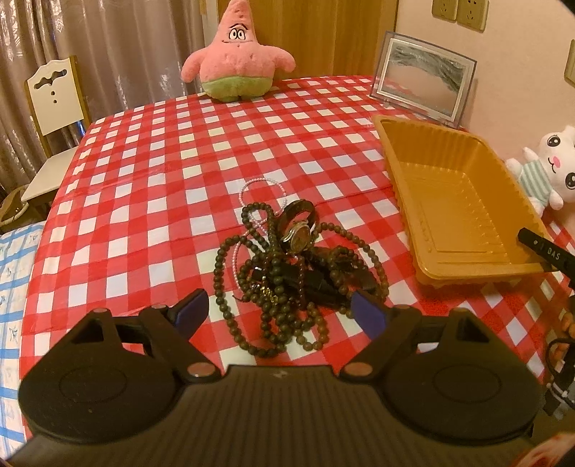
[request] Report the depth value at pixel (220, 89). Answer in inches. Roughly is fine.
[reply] 19in
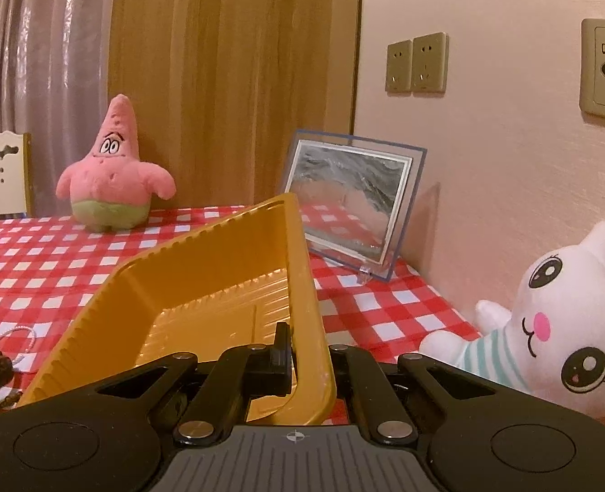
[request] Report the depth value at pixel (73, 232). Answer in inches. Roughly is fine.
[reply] 21in
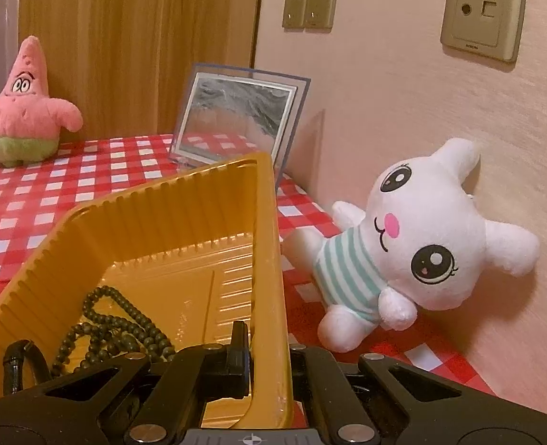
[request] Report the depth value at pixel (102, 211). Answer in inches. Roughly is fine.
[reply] 12in
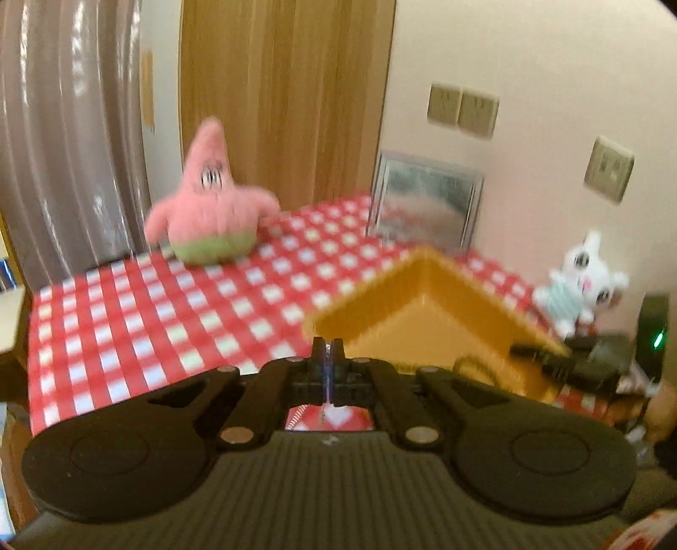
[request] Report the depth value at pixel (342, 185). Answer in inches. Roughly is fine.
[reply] 31in
